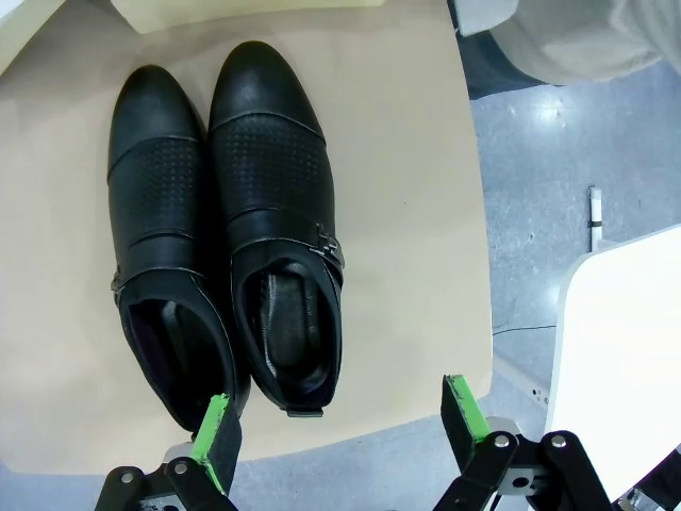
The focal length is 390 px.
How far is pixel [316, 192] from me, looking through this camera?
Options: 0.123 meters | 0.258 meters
0.258 meters
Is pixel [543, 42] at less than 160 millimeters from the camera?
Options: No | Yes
No
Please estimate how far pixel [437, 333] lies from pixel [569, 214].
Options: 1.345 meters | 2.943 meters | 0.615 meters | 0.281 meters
1.345 meters
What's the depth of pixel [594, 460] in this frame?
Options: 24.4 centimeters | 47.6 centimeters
47.6 centimeters
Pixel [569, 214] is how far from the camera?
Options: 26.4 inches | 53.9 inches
53.9 inches
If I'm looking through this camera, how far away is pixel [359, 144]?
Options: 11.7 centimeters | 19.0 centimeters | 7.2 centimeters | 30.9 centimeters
30.9 centimeters
